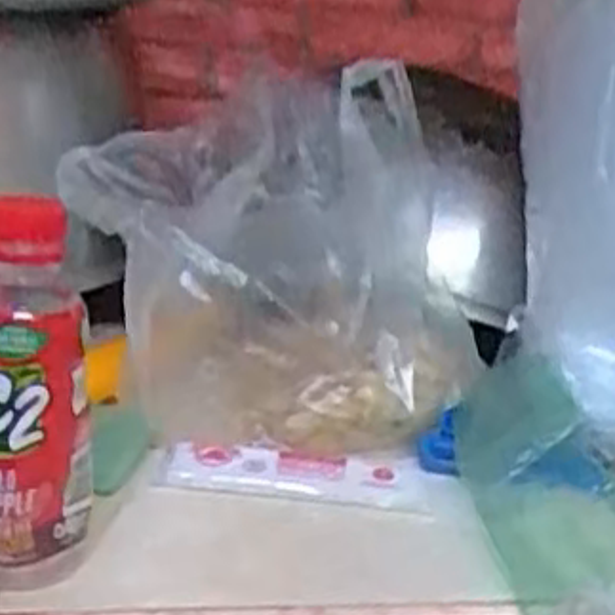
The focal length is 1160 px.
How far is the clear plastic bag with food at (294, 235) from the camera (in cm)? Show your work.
Edge pixels: (259, 77), (358, 454)
Actual size ≈ 21.4 cm
Size in the image = √((358 - 259)² + (454 - 77)²) = 390 px
Depth = focal length × actual size / size in the image = 1160 × 21.4 / 390 = 63.7 cm
